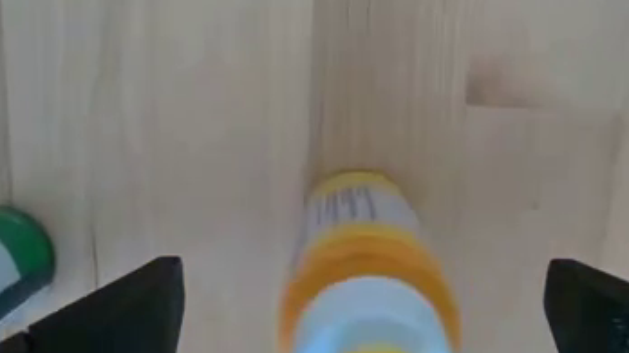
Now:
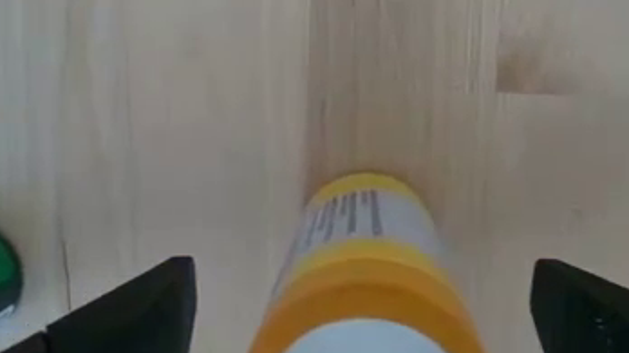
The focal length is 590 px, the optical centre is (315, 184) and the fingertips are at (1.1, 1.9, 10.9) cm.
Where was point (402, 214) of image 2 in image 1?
[391, 205]
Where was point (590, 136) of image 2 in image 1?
[542, 141]
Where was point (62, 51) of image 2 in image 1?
[96, 64]
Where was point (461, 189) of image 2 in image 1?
[438, 186]
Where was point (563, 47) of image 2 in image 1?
[520, 65]
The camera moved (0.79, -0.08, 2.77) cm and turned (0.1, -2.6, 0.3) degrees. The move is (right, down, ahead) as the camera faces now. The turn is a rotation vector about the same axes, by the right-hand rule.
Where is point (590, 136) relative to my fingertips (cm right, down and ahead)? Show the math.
Same point in image 1: (542, 141)
Lens distortion: small
Without the rotation = (542, 141) rotated by (-0.1, 2.6, -0.3) degrees = (573, 140)
Parallax in x = 573 - 590 = -17 px
Pixels from centre = 573 - 315 = 258 px
Depth = (focal length · move right - pixels from centre · move ahead) / parallax = (590 · 0.79 - 258 · 2.77) / (-17) = (466.1 - 714.66) / (-17) = -248.56 / (-17) = 14.6 cm
Right of the camera = (x - centre x) · depth / focal length = (590 - 315) · 14.6 / 590 = 6.8 cm
Down from the camera = (y - centre y) · depth / focal length = (136 - 184) · 14.6 / 590 = -1.2 cm
From the fingertips = (right, down, depth) - fingertips = (6.8, -1.2, 14.6) - (1.1, 1.9, 10.9) = (5.7, -3.1, 3.7) cm
Would closing now pinch that exact spot? no
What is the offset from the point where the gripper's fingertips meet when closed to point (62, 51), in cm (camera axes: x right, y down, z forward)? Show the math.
Same point in image 1: (96, 64)
Lens distortion: small
Without the rotation = (96, 64) rotated by (-0.1, 2.6, -0.3) degrees = (125, 68)
Parallax in x = 125 - 62 = 63 px
Pixels from centre = 125 - 315 = -190 px
Depth = (focal length · move right - pixels from centre · move ahead) / parallax = (590 · 0.79 - (-190) · 2.77) / 63 = (466.1 - (-526.3)) / 63 = 992.4 / 63 = 15.8 cm
Right of the camera = (x - centre x) · depth / focal length = (62 - 315) · 15.8 / 590 = -6.8 cm
Down from the camera = (y - centre y) · depth / focal length = (51 - 184) · 15.8 / 590 = -3.6 cm
From the fingertips = (right, down, depth) - fingertips = (-6.8, -3.6, 15.8) - (1.1, 1.9, 10.9) = (-7.9, -5.5, 4.9) cm
Would closing now pinch that exact spot? no
